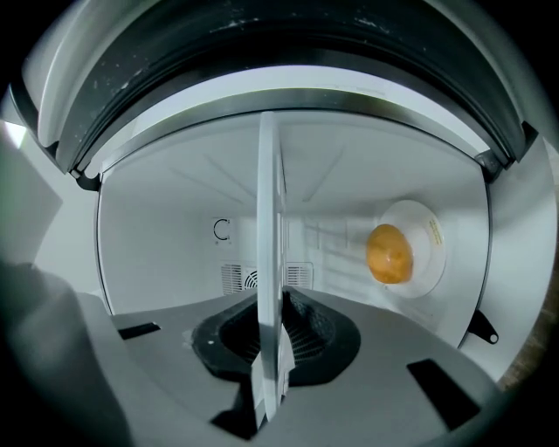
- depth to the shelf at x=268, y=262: 66 mm.
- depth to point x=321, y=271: 269 mm.
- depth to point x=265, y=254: 66 mm.
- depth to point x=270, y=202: 69 mm.
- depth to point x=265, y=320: 64 mm.
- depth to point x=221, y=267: 280 mm.
